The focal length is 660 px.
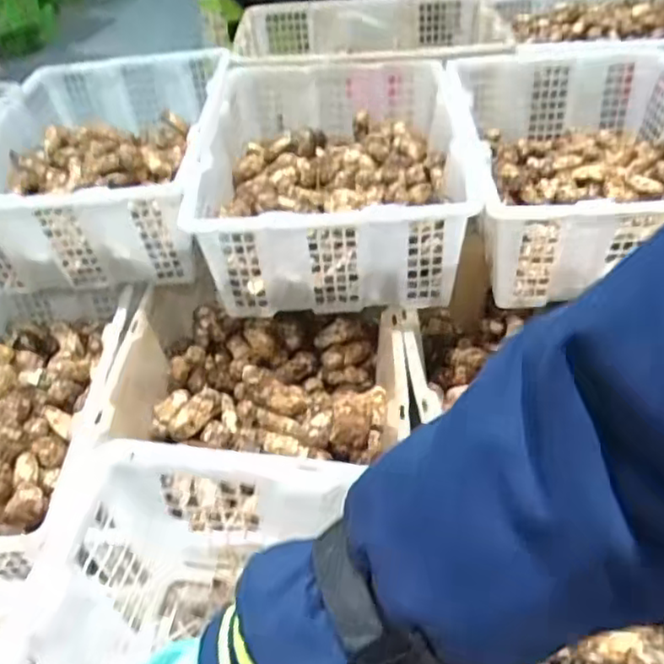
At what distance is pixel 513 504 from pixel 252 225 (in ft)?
1.822

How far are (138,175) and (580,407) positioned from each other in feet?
2.895

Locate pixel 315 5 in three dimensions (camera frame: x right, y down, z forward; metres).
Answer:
(-0.034, -0.663, 1.351)

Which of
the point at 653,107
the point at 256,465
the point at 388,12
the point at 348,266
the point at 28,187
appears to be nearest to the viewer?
the point at 256,465

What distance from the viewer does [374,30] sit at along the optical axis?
1.389 metres

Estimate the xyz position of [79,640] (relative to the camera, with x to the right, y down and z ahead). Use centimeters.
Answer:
(-16.4, 20.1, 43.0)

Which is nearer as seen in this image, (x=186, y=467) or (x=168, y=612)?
(x=186, y=467)

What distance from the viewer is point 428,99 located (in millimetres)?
1096

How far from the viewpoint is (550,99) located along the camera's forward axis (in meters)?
1.152

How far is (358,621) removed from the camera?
296mm

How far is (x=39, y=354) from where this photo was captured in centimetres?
92.5

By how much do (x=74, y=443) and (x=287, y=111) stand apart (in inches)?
26.02

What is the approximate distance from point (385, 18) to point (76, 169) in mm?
716

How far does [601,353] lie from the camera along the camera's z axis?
0.248m

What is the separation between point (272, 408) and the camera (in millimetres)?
828

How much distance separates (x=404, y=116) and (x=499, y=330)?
42.4 centimetres

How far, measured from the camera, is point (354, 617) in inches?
11.67

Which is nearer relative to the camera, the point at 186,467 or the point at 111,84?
the point at 186,467

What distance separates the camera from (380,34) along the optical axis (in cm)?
139.6

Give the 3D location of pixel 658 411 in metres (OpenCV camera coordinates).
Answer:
(0.116, 0.028, 0.235)

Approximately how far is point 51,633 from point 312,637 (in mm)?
197

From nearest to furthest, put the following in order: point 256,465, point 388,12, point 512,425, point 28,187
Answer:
1. point 512,425
2. point 256,465
3. point 28,187
4. point 388,12

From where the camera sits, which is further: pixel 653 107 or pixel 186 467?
pixel 653 107
